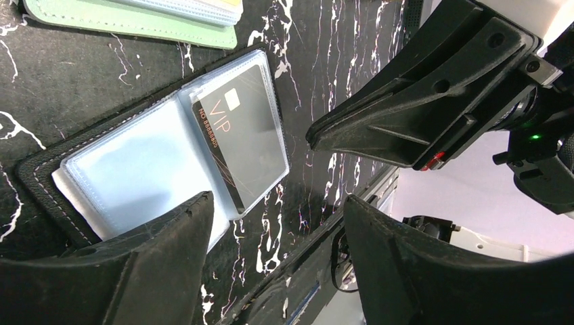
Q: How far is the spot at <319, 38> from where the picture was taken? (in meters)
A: 0.279 m
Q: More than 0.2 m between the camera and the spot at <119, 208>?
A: Nope
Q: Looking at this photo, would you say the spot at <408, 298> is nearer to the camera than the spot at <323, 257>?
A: Yep
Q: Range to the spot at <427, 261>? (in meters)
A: 0.067 m
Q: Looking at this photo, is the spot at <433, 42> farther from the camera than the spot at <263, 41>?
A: Nope
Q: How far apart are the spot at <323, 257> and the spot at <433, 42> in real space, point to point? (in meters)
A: 0.314 m
